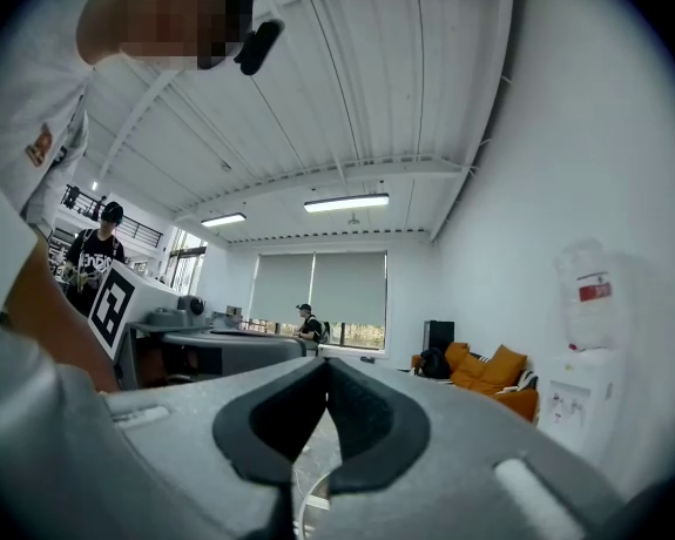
[request] In this picture, how far from the camera is the surface at x=400, y=240, in meters?
[reply] 3.85m
[request] Between the surface at x=460, y=211 and the surface at x=400, y=240, what's the distance, in meters?
[reply] 1.58m
[request] Any idea how far the surface at x=373, y=162 is from the surface at x=426, y=137, in meters?
[reply] 0.73m
[request] Tell me the distance between the camera and the surface at x=342, y=166. Report lengths in meters.
[reply] 2.20m
